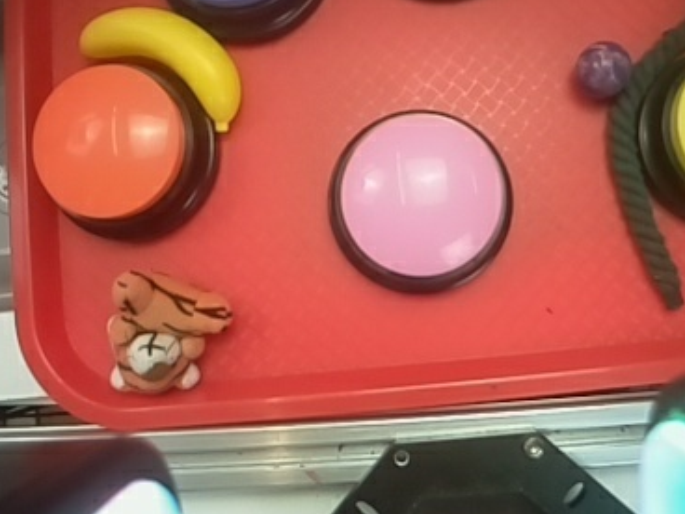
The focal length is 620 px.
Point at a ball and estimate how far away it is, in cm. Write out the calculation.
Position in the image: (604, 73)
Endpoints: (583, 90), (625, 48)
Size in the image = sqrt((625 - 583)**2 + (90 - 48)**2) = 59 px
Physical size ~ 2.7 cm
Distance = focal length * physical size / size in the image = 620 * 2.7 / 59 = 28.4 cm
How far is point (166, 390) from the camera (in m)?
0.29
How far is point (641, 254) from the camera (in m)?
0.30
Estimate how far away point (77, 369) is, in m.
0.29
